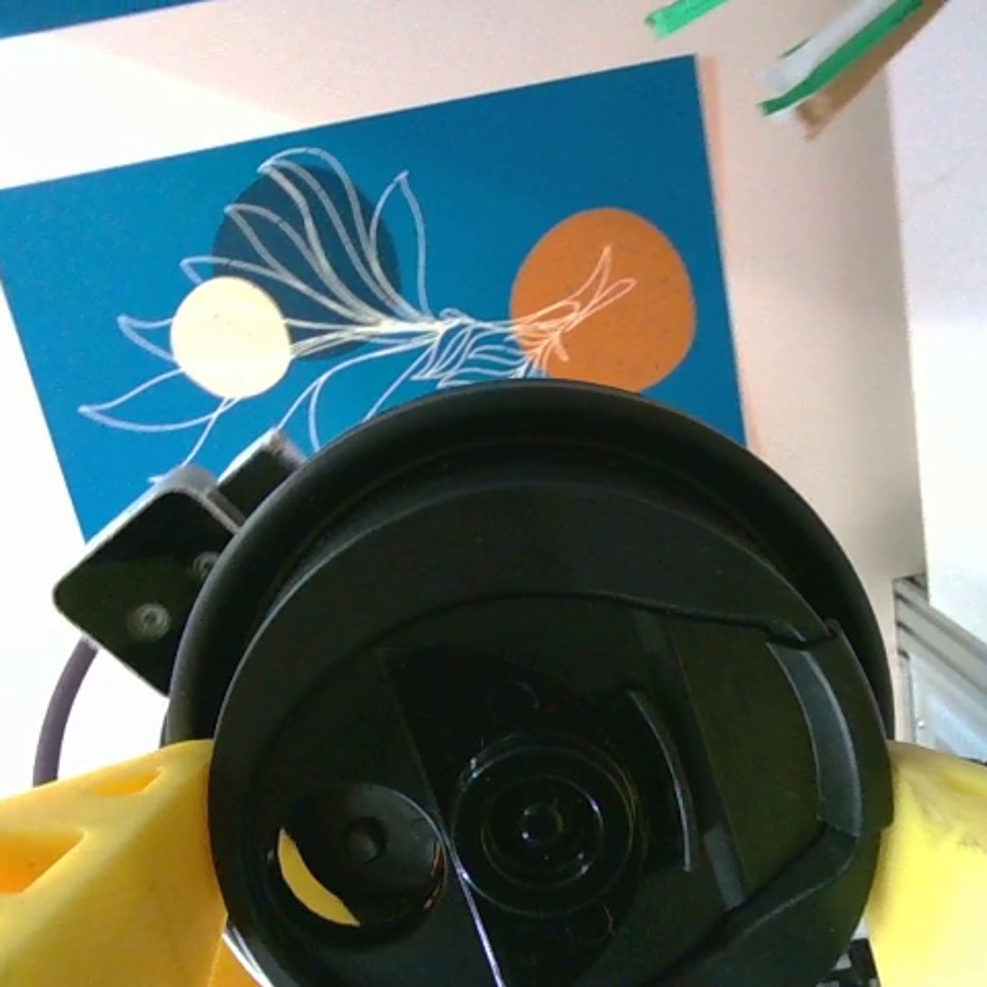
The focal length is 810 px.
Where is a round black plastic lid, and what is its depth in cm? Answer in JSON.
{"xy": [541, 681], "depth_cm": 8.1}
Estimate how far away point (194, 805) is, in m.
0.08
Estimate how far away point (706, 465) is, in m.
0.09
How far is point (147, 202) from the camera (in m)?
0.67
